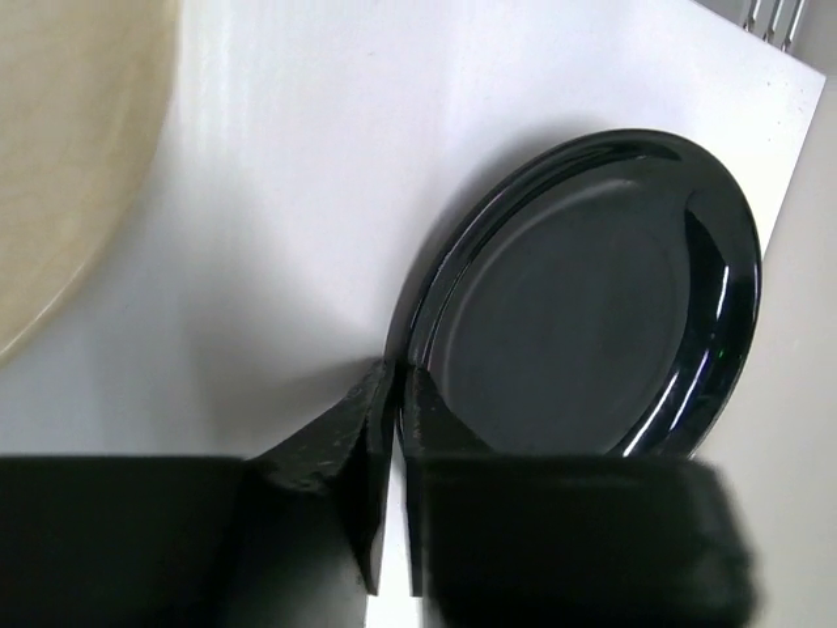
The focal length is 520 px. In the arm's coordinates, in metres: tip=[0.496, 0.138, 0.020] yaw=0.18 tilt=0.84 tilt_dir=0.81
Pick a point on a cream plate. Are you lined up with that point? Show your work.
Cream plate: at (85, 64)
Spot straight below the gripper: (381, 366)
Gap right in the picture ≈ -0.062 m
Gap up in the picture ≈ 0.079 m
Picture right, in the arm's axes = (cos(yaw), sin(yaw)) = (cos(0.18), sin(0.18)) = (0.984, 0.179)
Picture up, in the arm's axes = (-sin(yaw), cos(yaw)) = (-0.179, 0.984)
Move = gap right · picture right + gap up · picture up = -0.062 · (0.984, 0.179) + 0.079 · (-0.179, 0.984) = (-0.075, 0.067) m
Target = tip + move = (0.496, 0.138) + (-0.075, 0.067) = (0.421, 0.205) m
Length of the move = √((-0.075)² + 0.067²) = 0.101 m
Lined up (within 0.02 m)? 0.101 ≥ 0.02, so no
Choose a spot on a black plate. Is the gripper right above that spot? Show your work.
Black plate: at (585, 317)
Spot straight below the gripper: (381, 366)
Gap right in the picture ≈ 0.076 m
Gap up in the picture ≈ 0.000 m
Picture right, in the arm's axes = (cos(yaw), sin(yaw)) = (cos(0.18), sin(0.18)) = (0.984, 0.179)
Picture up, in the arm's axes = (-sin(yaw), cos(yaw)) = (-0.179, 0.984)
Move = gap right · picture right + gap up · picture up = 0.076 · (0.984, 0.179) + 0.000 · (-0.179, 0.984) = (0.075, 0.014) m
Target = tip + move = (0.496, 0.138) + (0.075, 0.014) = (0.571, 0.152) m
Length of the move = √(0.075² + 0.014²) = 0.076 m
Lined up (within 0.02 m)? 0.076 ≥ 0.02, so no
